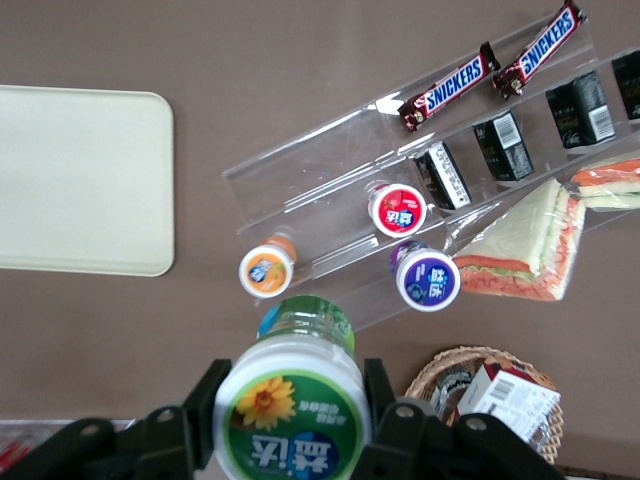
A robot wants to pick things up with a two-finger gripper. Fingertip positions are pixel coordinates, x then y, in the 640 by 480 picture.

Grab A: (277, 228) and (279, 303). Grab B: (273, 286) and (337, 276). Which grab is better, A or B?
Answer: A

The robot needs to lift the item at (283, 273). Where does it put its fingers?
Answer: [[243, 246], [297, 286]]

